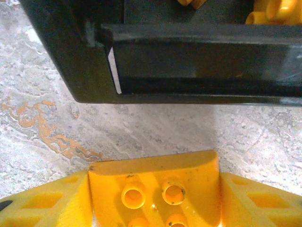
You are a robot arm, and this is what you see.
Input: Would you say the yellow brick @ (x=156, y=189) sits under 4 cm away from the camera?
Output: No
Input: Estimate the camera's range to the point at (x=269, y=193). Answer in cm. Digits only.
Output: 6.9
Input: Compute the depth of the point at (x=54, y=141) in camera coordinates. Answer in cm. Digits only.
Output: 9.3
Input: Work out how far the point at (x=8, y=57) is from the camera's viewpoint. Answer in cm. Digits only.
Output: 9.0
Input: Tell me if the point at (x=18, y=153) is nearer to the camera than 4 cm.
Output: No
Input: If I'm looking through this camera, how far away is the point at (x=96, y=213), in cm? Digits only.
Output: 8.4
Input: I want to know how far the point at (x=131, y=201) is from the camera. Answer in cm. Digits only.
Output: 7.7
